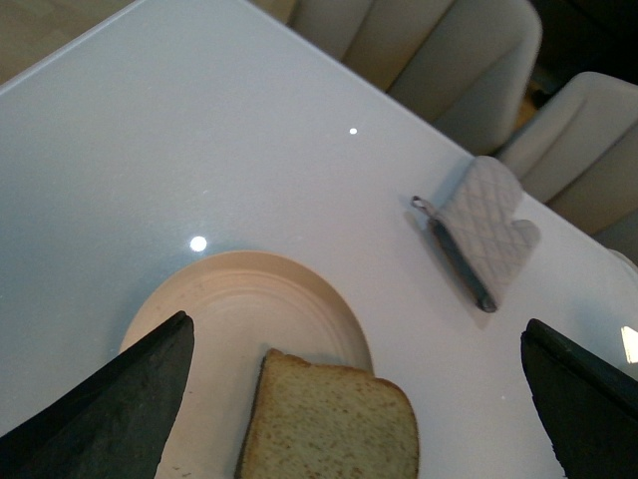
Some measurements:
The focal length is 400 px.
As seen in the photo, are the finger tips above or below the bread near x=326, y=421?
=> In the photo, the finger tips are above the bread near x=326, y=421.
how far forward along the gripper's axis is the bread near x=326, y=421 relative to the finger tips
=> Only counting the approach direction, the bread near x=326, y=421 is forward of the fingertip plane by 4.8 inches.
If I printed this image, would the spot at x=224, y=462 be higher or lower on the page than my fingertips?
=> In the image, the spot at x=224, y=462 appears lower than the fingertips.
